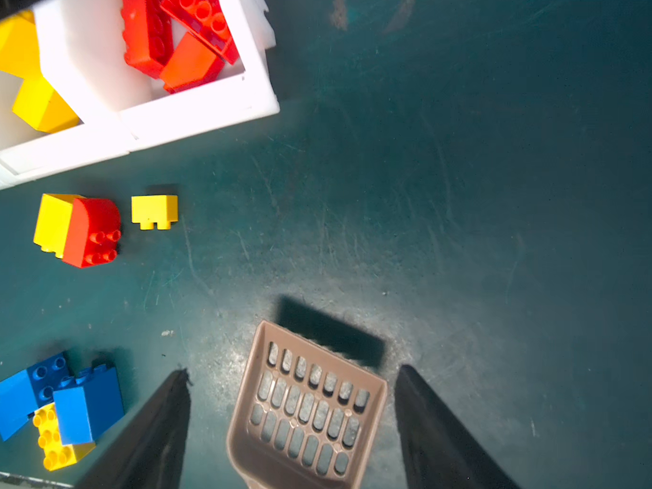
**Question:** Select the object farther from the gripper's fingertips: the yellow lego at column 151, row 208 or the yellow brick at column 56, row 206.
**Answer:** The yellow brick

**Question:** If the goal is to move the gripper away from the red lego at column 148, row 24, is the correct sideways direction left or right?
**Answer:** Right

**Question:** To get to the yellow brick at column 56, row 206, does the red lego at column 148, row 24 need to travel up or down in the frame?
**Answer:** Down

